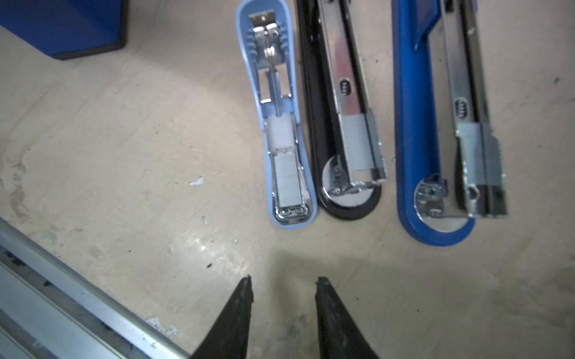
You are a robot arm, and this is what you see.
the long glossy blue stapler at [450, 167] distance from fingertips	95 mm
